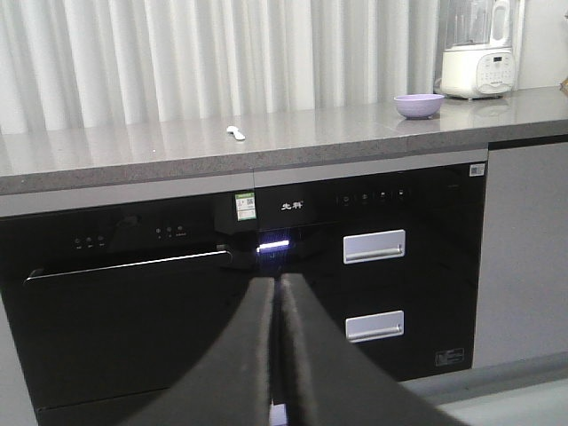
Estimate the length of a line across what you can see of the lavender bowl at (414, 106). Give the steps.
True size ≈ 11.1 cm
Edges: (396, 106), (439, 106)
Apparent size = 439 − 396 = 43 px
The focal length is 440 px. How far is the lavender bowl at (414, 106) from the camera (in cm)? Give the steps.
Depth = focal length × true size / apparent size = 440 × 11.1 / 43 = 113.6 cm
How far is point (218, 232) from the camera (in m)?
1.026
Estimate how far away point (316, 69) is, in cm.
158.3
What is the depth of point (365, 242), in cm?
110.0
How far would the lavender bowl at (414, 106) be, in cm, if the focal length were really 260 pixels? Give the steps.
Depth = focal length × true size / apparent size = 260 × 11.1 / 43 = 67.1 cm
